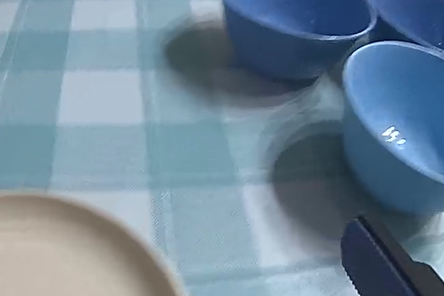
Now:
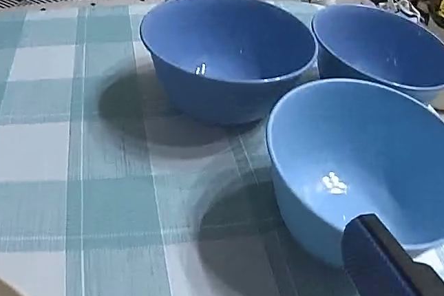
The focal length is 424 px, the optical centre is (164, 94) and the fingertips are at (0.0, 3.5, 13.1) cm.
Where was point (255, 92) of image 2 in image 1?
[319, 50]
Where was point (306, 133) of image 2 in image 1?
[373, 87]
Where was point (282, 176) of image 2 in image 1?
[361, 122]
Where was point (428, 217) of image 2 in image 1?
out of view
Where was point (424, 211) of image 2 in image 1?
out of view
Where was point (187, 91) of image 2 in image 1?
[259, 44]
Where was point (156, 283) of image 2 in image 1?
[237, 222]
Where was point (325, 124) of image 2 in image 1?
[387, 82]
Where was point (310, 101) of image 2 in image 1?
[375, 59]
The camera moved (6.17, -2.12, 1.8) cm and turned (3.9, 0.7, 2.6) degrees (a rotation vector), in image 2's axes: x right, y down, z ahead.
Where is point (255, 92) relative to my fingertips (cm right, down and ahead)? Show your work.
Same point in image 1: (319, 50)
Lens distortion: too large to triangulate
Depth by eye ≈ 33.8 cm
Right of the camera = (x - centre x) · depth / focal length = (255 - 164) · 33.8 / 424 = 7.3 cm
Down from the camera = (y - centre y) · depth / focal length = (92 - 94) · 33.8 / 424 = -0.2 cm
Offset = (right, down, depth) - fingertips = (7.3, -0.2, 33.8) - (0.0, 3.5, 13.1) = (7.3, -3.7, 20.7) cm
Would the fingertips close on that exact spot? no
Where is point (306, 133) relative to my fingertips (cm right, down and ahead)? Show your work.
Same point in image 1: (373, 87)
Lens distortion: too large to triangulate
Depth by eye ≈ 32.7 cm
Right of the camera ≈ 11.4 cm
Down from the camera ≈ 3.1 cm
Offset = (right, down, depth) - fingertips = (11.4, 3.1, 32.7) - (0.0, 3.5, 13.1) = (11.4, -0.4, 19.6) cm
Would the fingertips close on that exact spot? no
